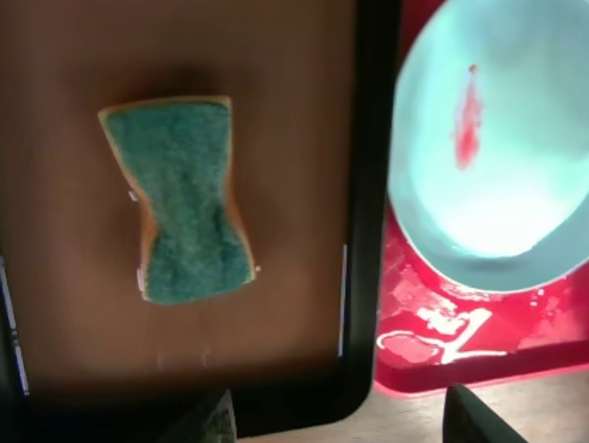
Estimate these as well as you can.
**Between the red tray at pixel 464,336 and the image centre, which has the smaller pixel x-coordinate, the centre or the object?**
The centre

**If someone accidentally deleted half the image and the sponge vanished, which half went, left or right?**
Left

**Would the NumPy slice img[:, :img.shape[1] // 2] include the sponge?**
Yes

